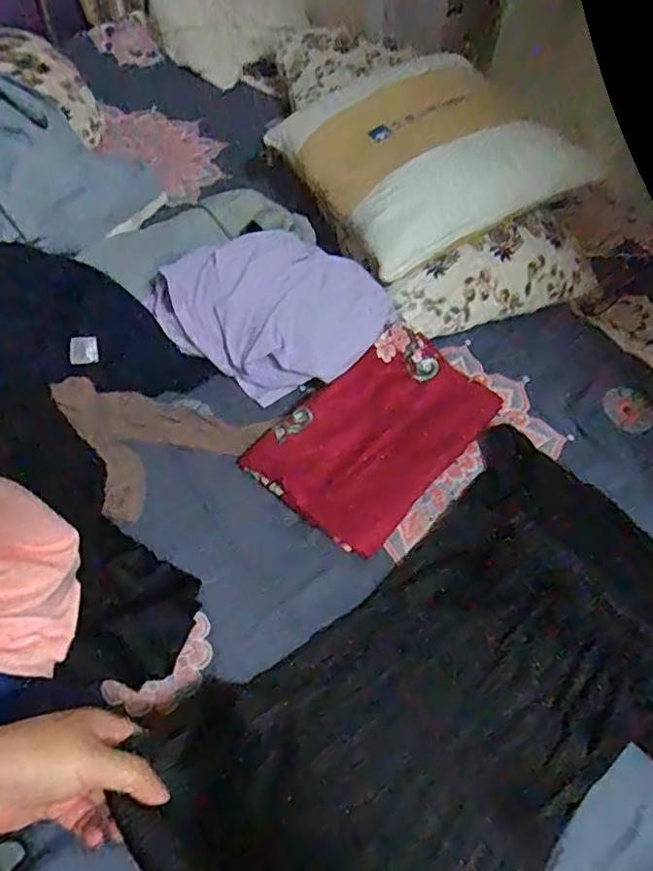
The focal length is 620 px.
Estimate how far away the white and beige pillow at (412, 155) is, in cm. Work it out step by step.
Edge pixels: (265, 137), (599, 178)
Real span ≈ 47.0 cm
Span in pixels = √((599 − 265)² + (178 − 137)²) = 337 px
Distance = focal length × real span ÷ span in pixels = 620 × 47.0 ÷ 337 = 86.5 cm
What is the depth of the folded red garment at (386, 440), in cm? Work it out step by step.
Edge pixels: (438, 350), (294, 512)
Real span ≈ 25.3 cm
Span in pixels = √((438 − 294)² + (512 − 350)²) = 217 px
Distance = focal length × real span ÷ span in pixels = 620 × 25.3 ÷ 217 = 72.3 cm
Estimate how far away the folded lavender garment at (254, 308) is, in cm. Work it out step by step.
Edge pixels: (180, 257), (345, 372)
Real span ≈ 25.1 cm
Span in pixels = √((345 − 180)² + (372 − 257)²) = 201 px
Distance = focal length × real span ÷ span in pixels = 620 × 25.1 ÷ 201 = 77.4 cm
